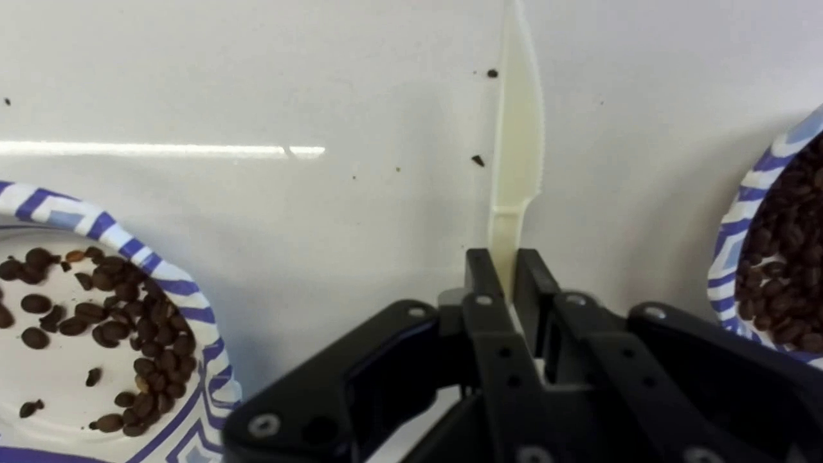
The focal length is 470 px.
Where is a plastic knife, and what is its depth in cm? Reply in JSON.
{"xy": [518, 135], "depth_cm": 15.5}
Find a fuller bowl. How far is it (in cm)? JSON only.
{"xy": [735, 238], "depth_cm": 17.3}
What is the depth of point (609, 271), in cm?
21.5
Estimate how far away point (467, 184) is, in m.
0.20
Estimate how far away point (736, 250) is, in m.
0.18
